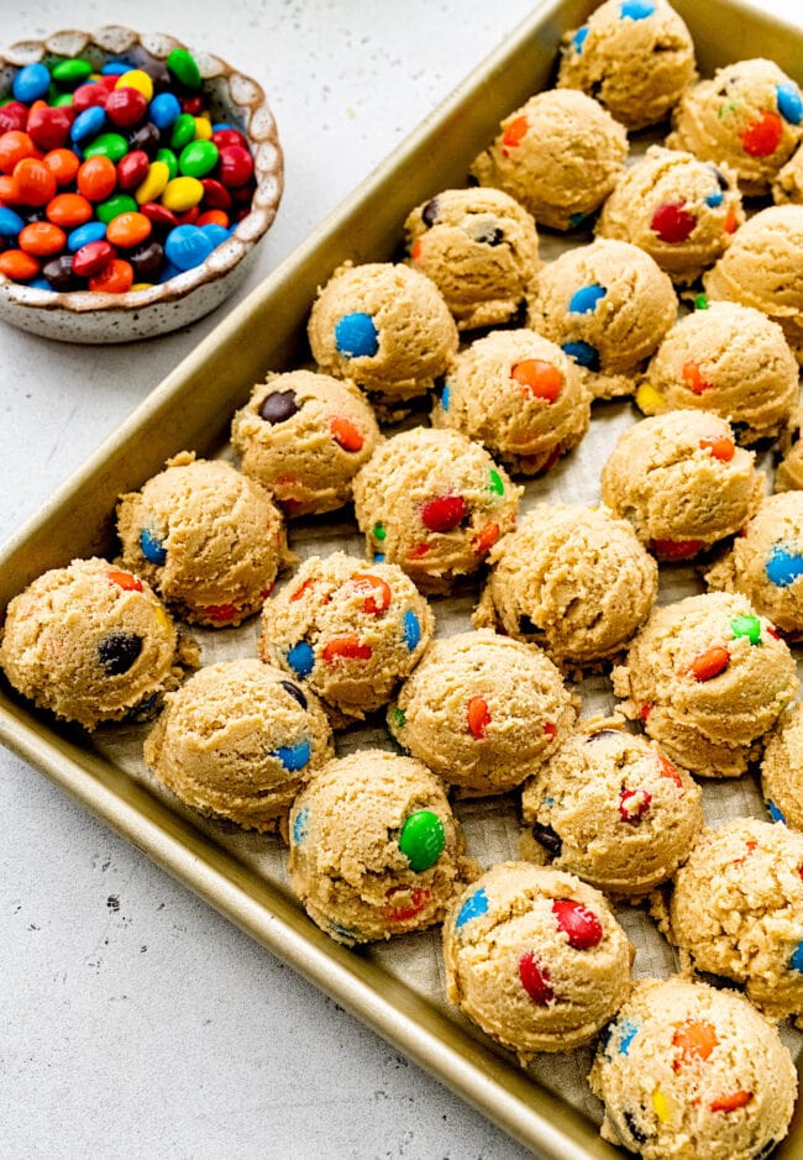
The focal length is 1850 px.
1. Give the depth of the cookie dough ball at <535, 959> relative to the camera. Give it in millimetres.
423 millimetres
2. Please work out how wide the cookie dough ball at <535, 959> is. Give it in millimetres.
44 millimetres
